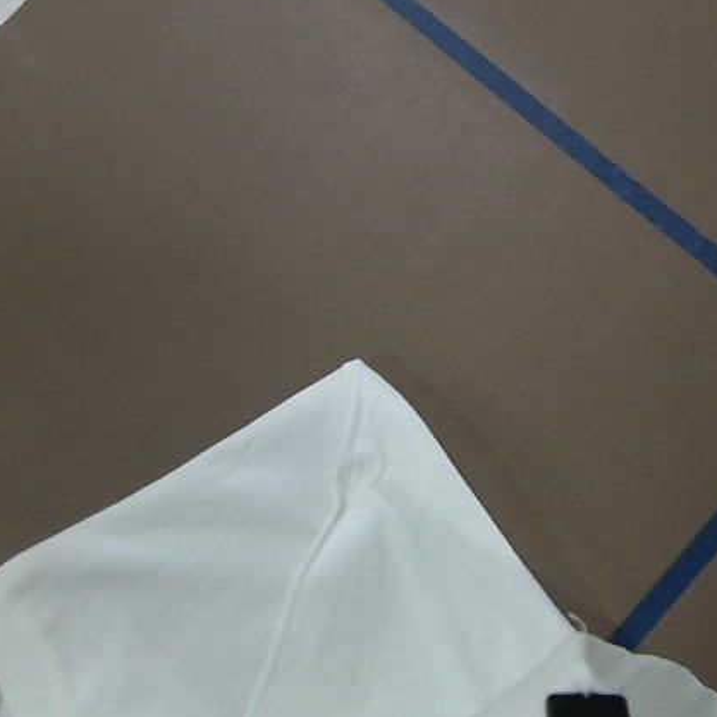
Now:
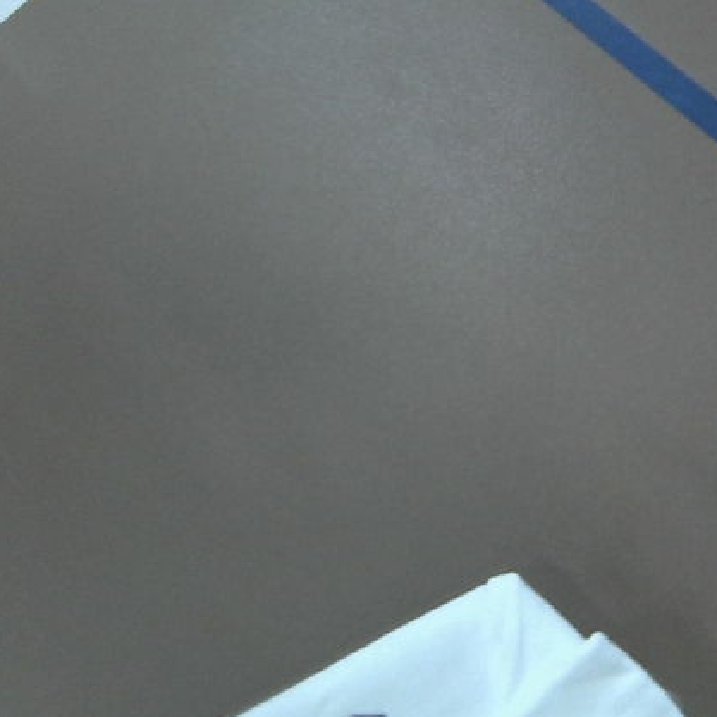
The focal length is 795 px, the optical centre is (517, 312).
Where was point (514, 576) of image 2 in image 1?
[358, 361]
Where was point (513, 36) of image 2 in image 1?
[356, 20]
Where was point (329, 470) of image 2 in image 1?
[245, 308]
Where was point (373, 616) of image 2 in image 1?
[276, 393]
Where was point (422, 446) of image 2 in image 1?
[303, 289]
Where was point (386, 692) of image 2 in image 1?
[286, 433]
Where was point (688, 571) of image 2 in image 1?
[465, 353]
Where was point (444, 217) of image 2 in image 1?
[314, 144]
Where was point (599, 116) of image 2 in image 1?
[412, 72]
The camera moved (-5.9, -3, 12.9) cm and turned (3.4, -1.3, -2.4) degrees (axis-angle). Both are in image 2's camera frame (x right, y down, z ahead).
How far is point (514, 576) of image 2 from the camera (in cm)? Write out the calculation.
Same point in image 1: (358, 361)
Lens distortion: small
With the camera's turn undone = (358, 361) rotated by (-3.4, 1.3, 2.4) degrees = (373, 402)
Shift in y = 402 − 576 = -174 px
Pixels from centre = 402 − 312 = 90 px
Depth = (focal length × move down − pixels from centre × move ahead) / shift = (795 × (-3) − 90 × 12.9) / (-174) = (-2385 − 1161) / (-174) = -3546 / (-174) = 20.4 cm
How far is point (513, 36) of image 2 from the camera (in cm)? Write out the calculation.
Same point in image 1: (356, 20)
Lens distortion: small
With the camera's turn undone = (356, 20) rotated by (-3.4, 1.3, 2.4) degrees = (389, 68)
Shift in x = 389 − 513 = -124 px
Pixels from centre = 389 − 517 = -128 px
Depth = (focal length × move right − pixels from centre × move ahead) / shift = (795 × (-5.9) − (-128) × 12.9) / (-124) = (-4690.5 − (-1651.2)) / (-124) = -3039.3 / (-124) = 24.5 cm
